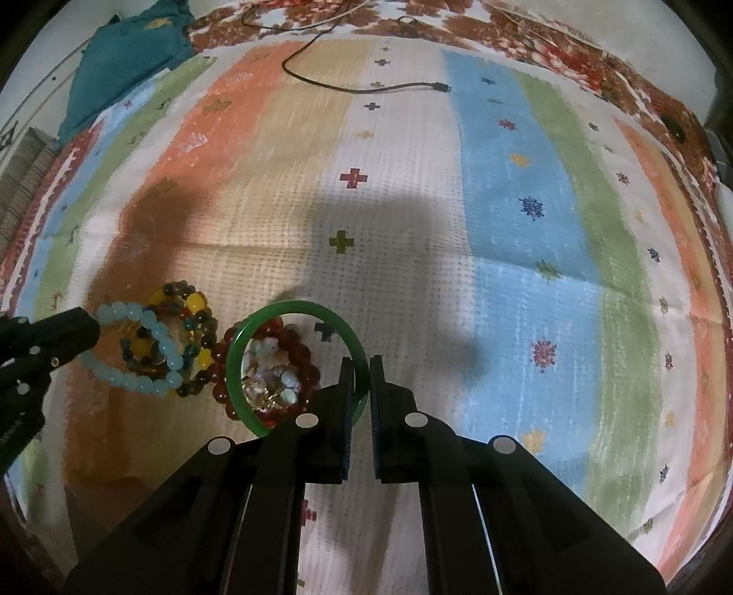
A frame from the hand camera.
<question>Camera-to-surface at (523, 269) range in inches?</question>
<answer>6.7 inches</answer>
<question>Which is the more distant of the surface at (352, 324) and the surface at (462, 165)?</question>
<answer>The surface at (462, 165)</answer>
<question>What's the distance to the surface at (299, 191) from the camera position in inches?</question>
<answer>7.7 inches</answer>
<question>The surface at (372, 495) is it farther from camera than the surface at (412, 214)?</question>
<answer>No</answer>
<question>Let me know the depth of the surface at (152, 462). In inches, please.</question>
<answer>5.1 inches</answer>
